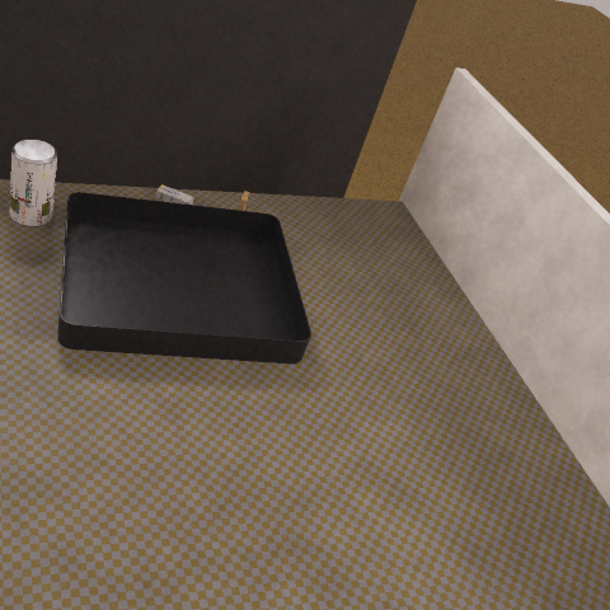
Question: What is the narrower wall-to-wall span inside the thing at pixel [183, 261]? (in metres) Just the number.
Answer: 0.306

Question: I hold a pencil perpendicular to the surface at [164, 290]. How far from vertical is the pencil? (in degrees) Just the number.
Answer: 0

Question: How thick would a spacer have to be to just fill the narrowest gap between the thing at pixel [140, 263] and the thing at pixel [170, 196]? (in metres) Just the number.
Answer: 0.048

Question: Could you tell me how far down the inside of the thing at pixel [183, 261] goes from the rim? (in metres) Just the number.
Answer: 0.043

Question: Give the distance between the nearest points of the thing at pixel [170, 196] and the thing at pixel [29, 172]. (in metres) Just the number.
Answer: 0.191

